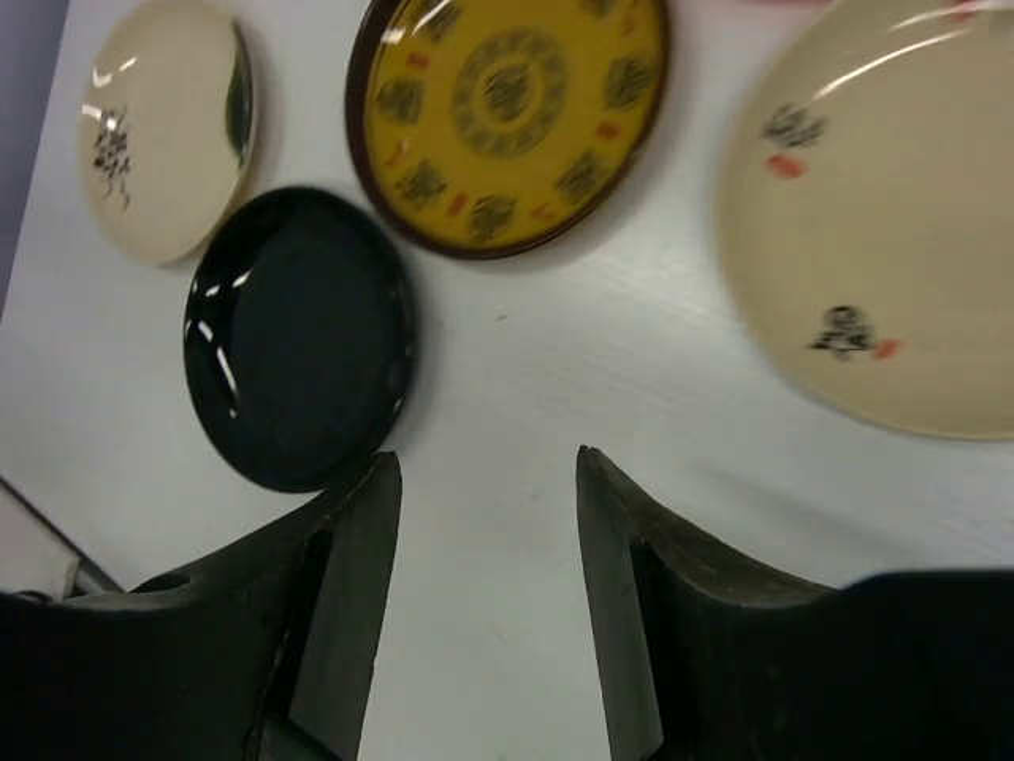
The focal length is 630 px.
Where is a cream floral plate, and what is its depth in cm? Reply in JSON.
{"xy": [889, 238], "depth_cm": 20.6}
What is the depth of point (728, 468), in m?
0.231
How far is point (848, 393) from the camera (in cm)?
20.5
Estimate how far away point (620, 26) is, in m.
0.242
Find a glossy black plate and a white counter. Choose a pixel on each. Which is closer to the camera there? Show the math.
Glossy black plate: pixel (297, 336), depth ≈ 32.2 cm
White counter: pixel (525, 398), depth ≈ 26.7 cm
Depths: 26.7 < 32.2
Closer: white counter
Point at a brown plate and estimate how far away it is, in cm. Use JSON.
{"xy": [509, 111], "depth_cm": 26.6}
